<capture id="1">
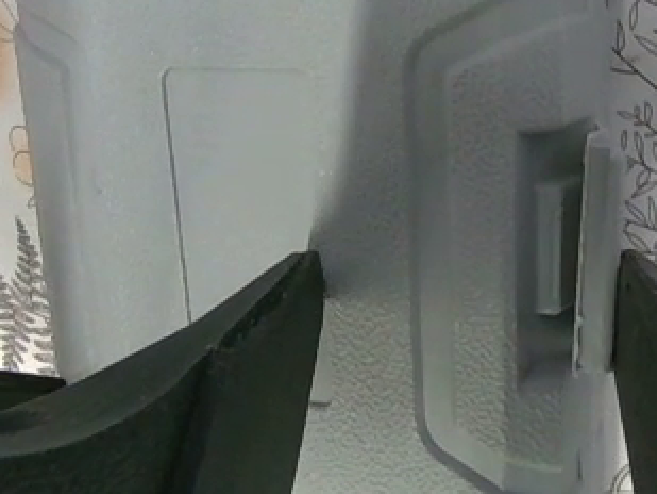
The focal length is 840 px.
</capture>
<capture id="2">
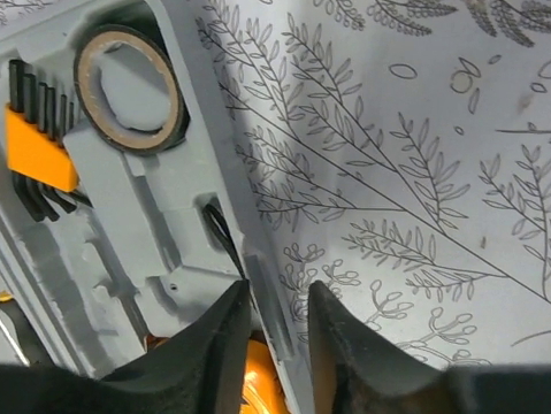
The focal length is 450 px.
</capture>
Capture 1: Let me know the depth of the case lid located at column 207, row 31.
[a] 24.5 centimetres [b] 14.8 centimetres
b
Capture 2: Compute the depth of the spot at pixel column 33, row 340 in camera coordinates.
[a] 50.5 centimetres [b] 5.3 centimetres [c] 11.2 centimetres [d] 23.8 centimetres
d
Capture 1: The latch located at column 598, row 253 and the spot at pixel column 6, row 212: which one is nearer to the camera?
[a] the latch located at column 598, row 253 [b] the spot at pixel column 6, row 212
a
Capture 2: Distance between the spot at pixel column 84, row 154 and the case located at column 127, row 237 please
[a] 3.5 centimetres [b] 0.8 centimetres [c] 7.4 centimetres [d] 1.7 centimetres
a
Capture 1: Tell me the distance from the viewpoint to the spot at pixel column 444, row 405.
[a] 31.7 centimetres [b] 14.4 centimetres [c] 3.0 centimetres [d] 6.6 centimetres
b
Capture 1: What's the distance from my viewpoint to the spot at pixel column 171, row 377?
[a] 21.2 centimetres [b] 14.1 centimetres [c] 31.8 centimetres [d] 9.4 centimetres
d
